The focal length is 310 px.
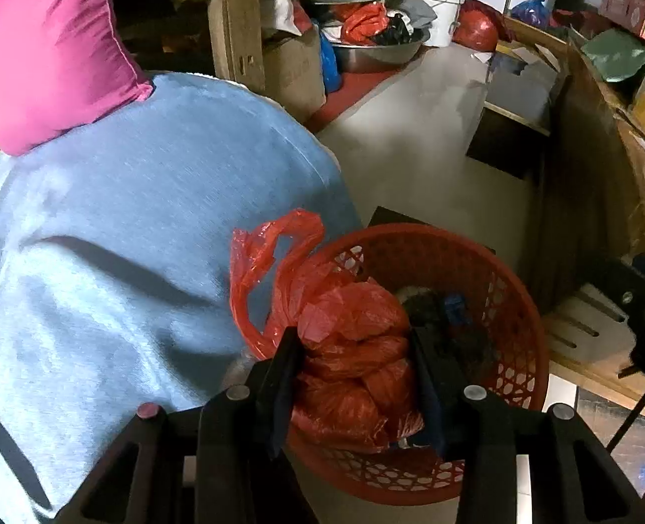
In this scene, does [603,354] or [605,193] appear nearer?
[605,193]

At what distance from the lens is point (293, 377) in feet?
0.310

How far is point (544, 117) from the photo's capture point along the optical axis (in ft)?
2.060

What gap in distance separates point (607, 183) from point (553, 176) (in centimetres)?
32.3

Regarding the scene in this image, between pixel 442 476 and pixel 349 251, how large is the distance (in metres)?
0.221

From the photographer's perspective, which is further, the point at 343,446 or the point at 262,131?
the point at 262,131

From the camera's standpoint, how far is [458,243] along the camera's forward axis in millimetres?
267

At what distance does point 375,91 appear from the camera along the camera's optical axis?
1.027 meters

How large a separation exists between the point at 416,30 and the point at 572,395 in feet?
4.818

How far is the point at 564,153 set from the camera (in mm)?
467

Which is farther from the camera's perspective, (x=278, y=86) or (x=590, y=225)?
(x=278, y=86)

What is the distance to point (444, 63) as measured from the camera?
119.3 centimetres

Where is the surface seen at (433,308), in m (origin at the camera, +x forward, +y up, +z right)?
(0.261, -0.043, 0.099)

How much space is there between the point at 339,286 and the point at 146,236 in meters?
0.171

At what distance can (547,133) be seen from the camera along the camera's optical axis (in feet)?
1.962

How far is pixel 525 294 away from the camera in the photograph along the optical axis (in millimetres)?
232

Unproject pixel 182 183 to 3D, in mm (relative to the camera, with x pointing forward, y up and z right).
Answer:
(235, 66, -120)

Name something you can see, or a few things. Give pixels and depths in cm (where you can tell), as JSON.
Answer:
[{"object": "magenta pillow", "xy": [49, 40]}, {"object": "blue cover", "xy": [103, 254], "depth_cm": 19.4}, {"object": "red mesh basket", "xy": [512, 314]}, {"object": "knotted red plastic bag", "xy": [347, 343], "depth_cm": 9.9}]
